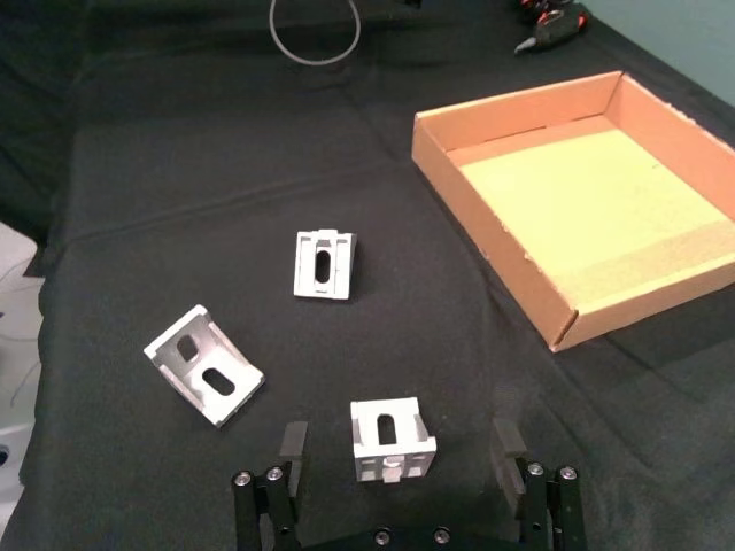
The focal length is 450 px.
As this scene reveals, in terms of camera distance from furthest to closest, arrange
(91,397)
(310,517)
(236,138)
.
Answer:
(236,138), (91,397), (310,517)

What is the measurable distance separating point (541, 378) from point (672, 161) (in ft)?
0.81

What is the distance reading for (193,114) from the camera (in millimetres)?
407

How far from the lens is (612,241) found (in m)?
0.33

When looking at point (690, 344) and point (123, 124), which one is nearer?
point (690, 344)

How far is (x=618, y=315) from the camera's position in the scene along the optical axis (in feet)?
0.85

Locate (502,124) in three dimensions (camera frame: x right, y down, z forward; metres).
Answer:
(0.115, -0.130, 0.384)

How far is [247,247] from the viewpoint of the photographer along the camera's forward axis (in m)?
0.31

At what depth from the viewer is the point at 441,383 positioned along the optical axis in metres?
0.25

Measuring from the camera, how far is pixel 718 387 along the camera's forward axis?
0.843 feet

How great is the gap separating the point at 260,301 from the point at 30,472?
0.14 meters

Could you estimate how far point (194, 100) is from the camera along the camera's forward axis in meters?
0.42

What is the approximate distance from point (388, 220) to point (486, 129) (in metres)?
0.13

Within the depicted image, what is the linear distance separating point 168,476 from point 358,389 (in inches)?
4.08

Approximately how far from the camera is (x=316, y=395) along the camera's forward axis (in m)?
0.25

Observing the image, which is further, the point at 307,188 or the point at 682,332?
the point at 307,188

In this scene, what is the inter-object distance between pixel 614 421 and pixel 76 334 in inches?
12.19

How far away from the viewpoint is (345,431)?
0.24 metres

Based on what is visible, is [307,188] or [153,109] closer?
[307,188]

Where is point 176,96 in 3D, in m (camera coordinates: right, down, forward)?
(-0.179, -0.169, 0.423)

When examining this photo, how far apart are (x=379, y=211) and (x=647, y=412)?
0.689 ft

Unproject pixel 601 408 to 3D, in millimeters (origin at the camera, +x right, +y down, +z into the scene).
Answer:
(129, 73, 247)

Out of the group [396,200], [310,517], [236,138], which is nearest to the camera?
[310,517]
